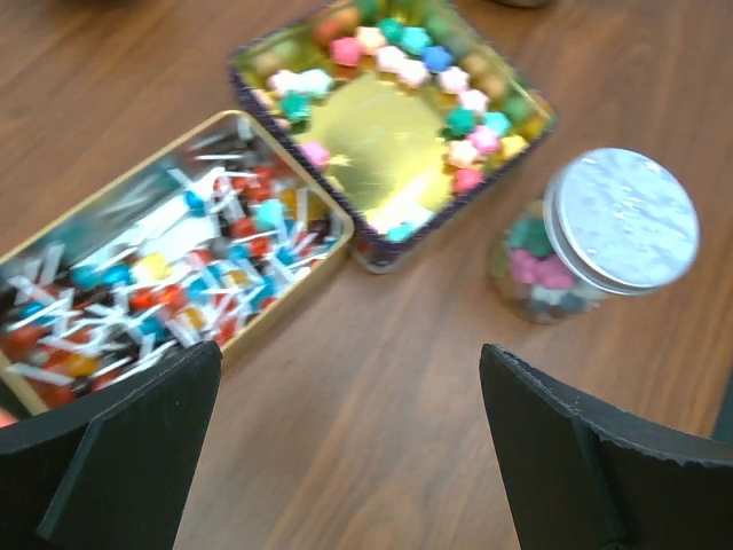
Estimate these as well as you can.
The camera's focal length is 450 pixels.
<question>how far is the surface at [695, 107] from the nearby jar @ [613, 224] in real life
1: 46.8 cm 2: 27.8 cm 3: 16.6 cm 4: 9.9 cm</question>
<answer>2</answer>
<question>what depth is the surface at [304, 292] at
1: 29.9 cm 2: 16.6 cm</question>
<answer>1</answer>
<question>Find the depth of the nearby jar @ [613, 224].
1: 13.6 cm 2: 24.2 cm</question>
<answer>2</answer>
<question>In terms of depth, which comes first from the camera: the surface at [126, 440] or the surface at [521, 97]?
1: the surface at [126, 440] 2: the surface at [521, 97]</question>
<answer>1</answer>
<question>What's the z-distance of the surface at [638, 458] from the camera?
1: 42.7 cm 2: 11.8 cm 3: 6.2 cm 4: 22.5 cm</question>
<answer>3</answer>
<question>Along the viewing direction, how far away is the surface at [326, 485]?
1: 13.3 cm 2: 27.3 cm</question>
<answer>2</answer>
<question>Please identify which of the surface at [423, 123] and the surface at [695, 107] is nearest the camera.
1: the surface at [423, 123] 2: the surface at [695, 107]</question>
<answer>1</answer>
